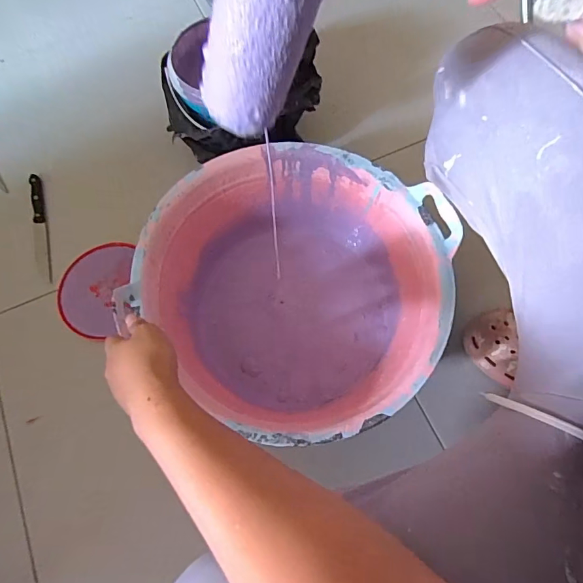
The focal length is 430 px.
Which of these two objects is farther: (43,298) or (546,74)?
(43,298)

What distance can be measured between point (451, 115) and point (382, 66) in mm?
527

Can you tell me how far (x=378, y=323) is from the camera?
2.267ft

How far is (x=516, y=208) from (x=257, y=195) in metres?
0.398

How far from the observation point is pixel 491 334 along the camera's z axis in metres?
0.629

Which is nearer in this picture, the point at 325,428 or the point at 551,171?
the point at 551,171

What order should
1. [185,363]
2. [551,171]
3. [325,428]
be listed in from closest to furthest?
[551,171] < [325,428] < [185,363]

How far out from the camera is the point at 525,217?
40.0 centimetres

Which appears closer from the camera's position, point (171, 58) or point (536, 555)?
point (536, 555)

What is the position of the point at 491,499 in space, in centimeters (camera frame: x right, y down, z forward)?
(14.4, 14.9, 30.6)

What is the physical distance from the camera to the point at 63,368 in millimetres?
687

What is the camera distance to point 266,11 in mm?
227

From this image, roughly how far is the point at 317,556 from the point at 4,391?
2.150 feet

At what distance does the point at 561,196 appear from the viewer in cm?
37.9

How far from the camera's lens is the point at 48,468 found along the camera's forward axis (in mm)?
620

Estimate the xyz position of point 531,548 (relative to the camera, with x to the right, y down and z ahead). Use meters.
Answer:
(0.161, 0.172, 0.286)

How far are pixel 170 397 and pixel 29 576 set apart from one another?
46.8 centimetres

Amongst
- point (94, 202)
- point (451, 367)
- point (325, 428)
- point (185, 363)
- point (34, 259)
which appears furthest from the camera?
point (94, 202)

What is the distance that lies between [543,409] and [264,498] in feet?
0.780

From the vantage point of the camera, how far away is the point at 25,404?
67.0 cm

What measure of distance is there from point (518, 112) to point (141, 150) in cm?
78.7

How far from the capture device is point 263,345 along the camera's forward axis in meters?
0.698

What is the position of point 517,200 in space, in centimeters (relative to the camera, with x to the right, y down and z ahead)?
(21.3, -8.6, 40.3)
